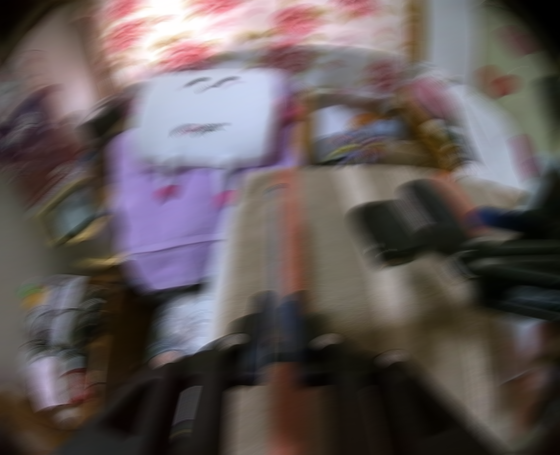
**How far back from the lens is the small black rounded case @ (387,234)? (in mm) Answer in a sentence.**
In camera coordinates, the small black rounded case @ (387,234) has a depth of 202 mm.

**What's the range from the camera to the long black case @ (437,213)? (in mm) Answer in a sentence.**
The scene depth at the long black case @ (437,213) is 204 mm.

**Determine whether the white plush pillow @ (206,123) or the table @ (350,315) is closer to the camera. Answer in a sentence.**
Weighing the white plush pillow @ (206,123) against the table @ (350,315) for camera distance, the nearer is the table.

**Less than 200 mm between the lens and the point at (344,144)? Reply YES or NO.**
NO

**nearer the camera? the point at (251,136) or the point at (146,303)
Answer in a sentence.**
Comparing the point at (251,136) with the point at (146,303), the nearer to the camera is the point at (251,136).

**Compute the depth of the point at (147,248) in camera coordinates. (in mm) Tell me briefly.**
The point at (147,248) sits 473 mm from the camera.

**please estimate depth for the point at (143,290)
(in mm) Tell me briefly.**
The depth of the point at (143,290) is 587 mm.

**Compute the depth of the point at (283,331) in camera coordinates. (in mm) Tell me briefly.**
The depth of the point at (283,331) is 107 mm.

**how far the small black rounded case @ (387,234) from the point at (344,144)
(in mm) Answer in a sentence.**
The distance of the small black rounded case @ (387,234) from the point at (344,144) is about 412 mm.

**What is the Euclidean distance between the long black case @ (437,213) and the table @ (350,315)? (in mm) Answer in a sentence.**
Taking depth into account, the long black case @ (437,213) and the table @ (350,315) are 165 mm apart.

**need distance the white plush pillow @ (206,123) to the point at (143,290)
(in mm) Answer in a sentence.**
A string stretched from the white plush pillow @ (206,123) to the point at (143,290) would measure 530 mm.

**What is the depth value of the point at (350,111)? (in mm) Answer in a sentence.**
The distance between the lens and the point at (350,111) is 775 mm.

